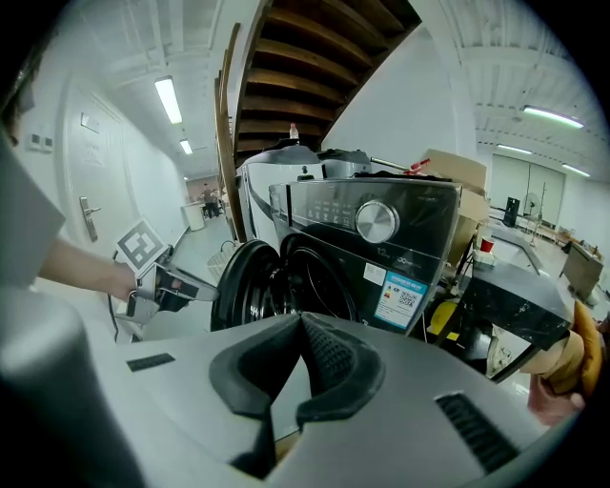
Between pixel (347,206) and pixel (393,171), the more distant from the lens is pixel (393,171).
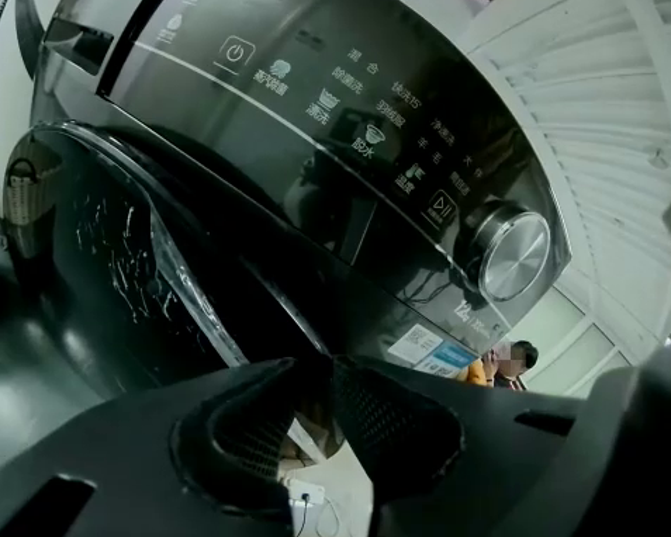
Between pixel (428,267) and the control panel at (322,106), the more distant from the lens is pixel (428,267).
